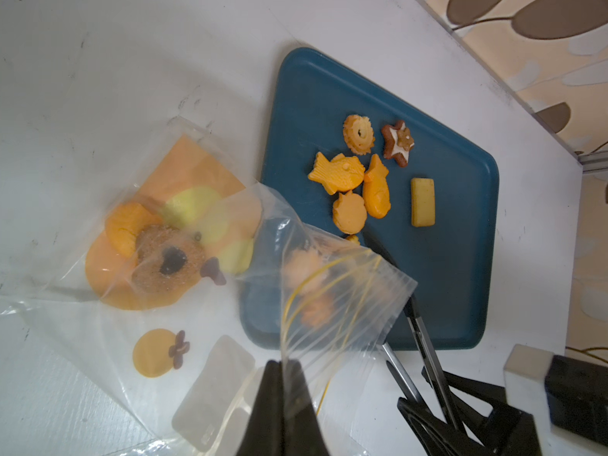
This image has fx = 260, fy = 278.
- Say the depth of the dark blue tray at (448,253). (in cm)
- It's 36.7 centimetres away.
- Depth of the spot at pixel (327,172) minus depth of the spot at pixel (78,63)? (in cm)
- By about 8.6 centimetres.
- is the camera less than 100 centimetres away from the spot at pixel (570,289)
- yes
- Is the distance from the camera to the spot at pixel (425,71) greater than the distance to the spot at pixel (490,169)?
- no
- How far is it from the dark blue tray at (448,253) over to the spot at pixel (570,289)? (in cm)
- Approximately 42.9 centimetres.
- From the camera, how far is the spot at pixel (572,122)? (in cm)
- Maybe 55.4 centimetres.
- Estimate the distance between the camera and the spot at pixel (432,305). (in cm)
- Close to 35.1 centimetres.
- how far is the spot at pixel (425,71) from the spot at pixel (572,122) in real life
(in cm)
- 42.2 centimetres or so.
